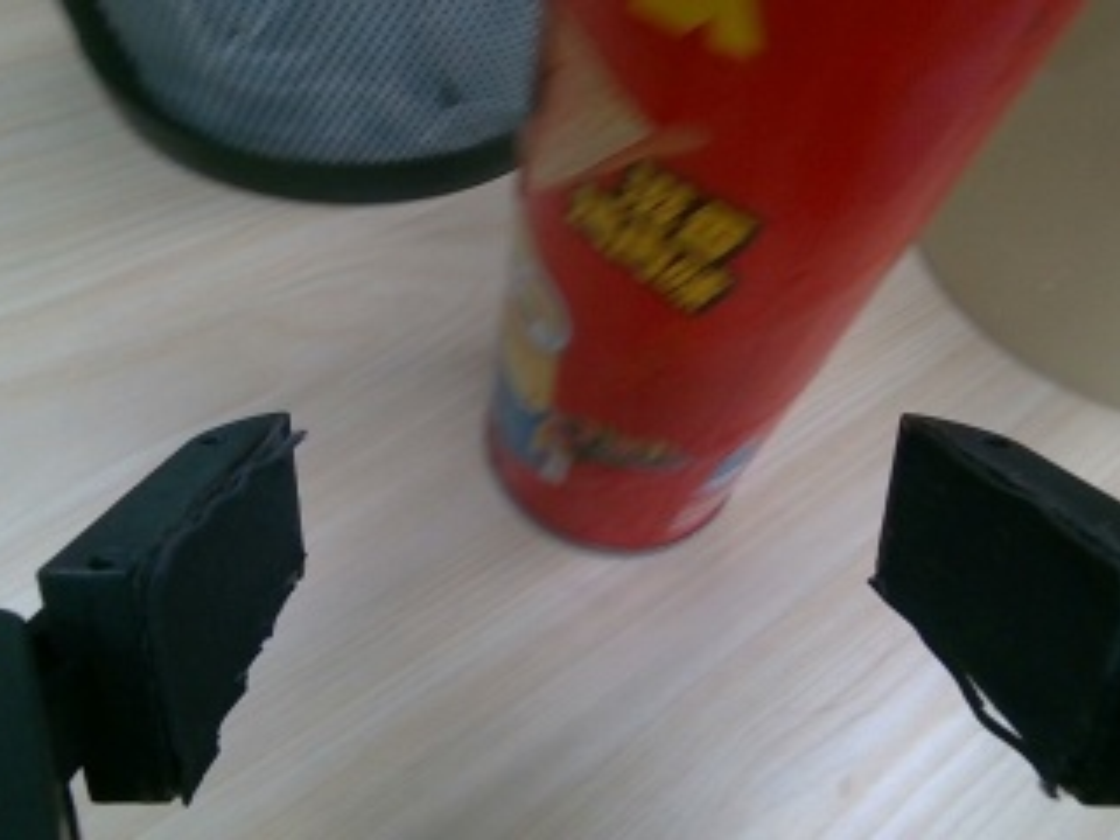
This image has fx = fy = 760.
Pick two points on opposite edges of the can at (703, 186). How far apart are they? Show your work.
Physical size ≈ 6.1 cm
Endpoints: (540, 69), (861, 300)
Size in pixels = √((861 − 540)² + (300 − 69)²) = 395 px
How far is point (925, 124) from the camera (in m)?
0.089
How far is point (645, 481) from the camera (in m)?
0.163
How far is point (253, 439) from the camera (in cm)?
9.0
